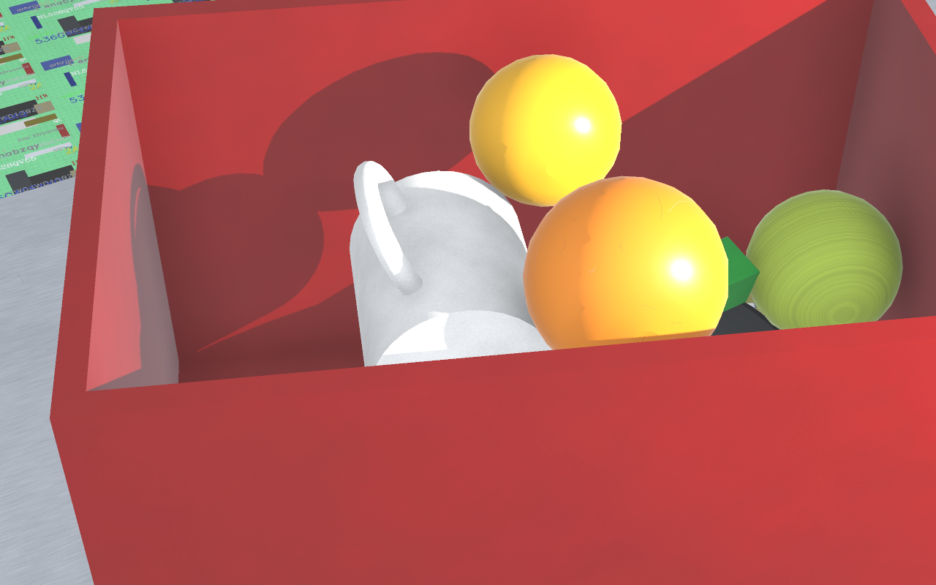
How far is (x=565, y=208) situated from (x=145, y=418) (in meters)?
0.18

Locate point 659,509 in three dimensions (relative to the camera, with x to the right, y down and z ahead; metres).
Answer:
(0.073, 0.082, 0.581)

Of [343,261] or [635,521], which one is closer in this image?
[635,521]

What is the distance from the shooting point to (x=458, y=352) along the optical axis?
61.3 cm

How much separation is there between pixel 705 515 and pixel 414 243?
0.17 meters

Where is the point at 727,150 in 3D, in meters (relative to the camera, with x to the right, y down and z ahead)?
(0.134, -0.073, 0.788)

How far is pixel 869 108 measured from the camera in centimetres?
75.5

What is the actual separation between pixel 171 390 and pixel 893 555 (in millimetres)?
300

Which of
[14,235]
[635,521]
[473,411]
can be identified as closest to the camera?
[473,411]

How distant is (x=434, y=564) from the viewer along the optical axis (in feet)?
1.92

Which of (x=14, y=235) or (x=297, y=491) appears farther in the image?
(x=14, y=235)

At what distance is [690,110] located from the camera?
76.8cm

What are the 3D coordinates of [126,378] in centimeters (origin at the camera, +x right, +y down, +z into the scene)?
(-13.9, 3.5, 62.3)

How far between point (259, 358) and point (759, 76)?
0.31m

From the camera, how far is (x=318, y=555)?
22.58 inches

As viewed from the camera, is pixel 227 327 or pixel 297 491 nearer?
pixel 297 491

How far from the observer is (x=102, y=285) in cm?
57.8

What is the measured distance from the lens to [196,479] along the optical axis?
53.7 centimetres

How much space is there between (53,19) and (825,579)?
2398mm

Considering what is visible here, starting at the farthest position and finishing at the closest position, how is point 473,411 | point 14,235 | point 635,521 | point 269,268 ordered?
point 14,235 > point 269,268 > point 635,521 > point 473,411

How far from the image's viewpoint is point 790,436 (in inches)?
22.13

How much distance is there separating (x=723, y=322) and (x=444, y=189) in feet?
0.56

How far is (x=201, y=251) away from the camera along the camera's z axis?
78.9cm
